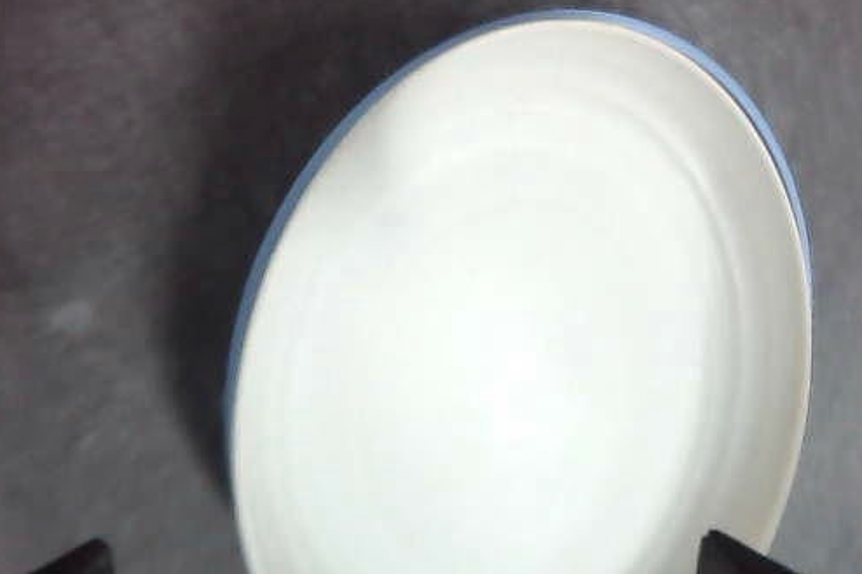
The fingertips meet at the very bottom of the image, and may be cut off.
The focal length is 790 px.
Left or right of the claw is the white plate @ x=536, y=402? Right.
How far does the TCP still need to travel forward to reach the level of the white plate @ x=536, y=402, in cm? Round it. ~12cm.
